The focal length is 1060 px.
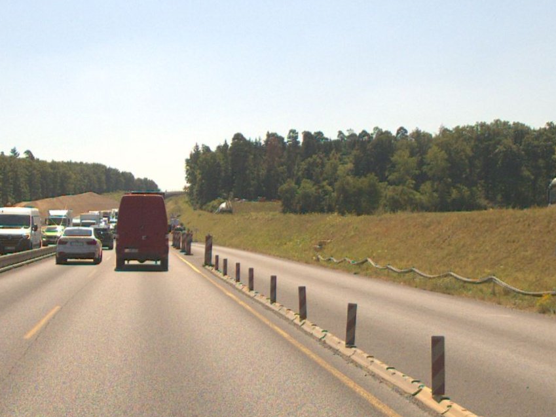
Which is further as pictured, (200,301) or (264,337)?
(200,301)

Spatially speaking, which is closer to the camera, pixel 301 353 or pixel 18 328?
pixel 301 353

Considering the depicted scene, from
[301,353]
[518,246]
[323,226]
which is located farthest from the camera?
[323,226]

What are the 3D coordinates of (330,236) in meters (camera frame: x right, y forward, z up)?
(3.42, 70.31, -1.77)

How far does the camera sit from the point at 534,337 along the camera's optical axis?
16059mm

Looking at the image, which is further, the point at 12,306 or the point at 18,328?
the point at 12,306

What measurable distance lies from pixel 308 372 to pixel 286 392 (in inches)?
54.4

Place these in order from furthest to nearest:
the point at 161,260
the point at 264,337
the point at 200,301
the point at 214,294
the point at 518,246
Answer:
the point at 161,260 → the point at 518,246 → the point at 214,294 → the point at 200,301 → the point at 264,337

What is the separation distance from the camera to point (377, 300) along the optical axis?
2343 cm

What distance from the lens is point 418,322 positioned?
1814 cm

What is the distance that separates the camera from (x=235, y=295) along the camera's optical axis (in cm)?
2446

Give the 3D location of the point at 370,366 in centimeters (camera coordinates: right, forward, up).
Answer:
(102, 1201, -169)

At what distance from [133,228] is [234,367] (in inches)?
1037

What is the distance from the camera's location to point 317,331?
51.4ft

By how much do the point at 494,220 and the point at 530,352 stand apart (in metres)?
28.7

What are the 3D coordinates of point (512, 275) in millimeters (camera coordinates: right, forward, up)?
(7027, 32801, -1933)

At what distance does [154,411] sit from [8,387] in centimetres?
188

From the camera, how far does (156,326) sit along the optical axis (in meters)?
16.2

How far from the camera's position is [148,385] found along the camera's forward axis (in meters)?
10.3

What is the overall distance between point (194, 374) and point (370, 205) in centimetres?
5663

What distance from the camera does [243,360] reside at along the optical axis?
40.3 ft

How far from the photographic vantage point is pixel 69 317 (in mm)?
17411

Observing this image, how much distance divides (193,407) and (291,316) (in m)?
9.57
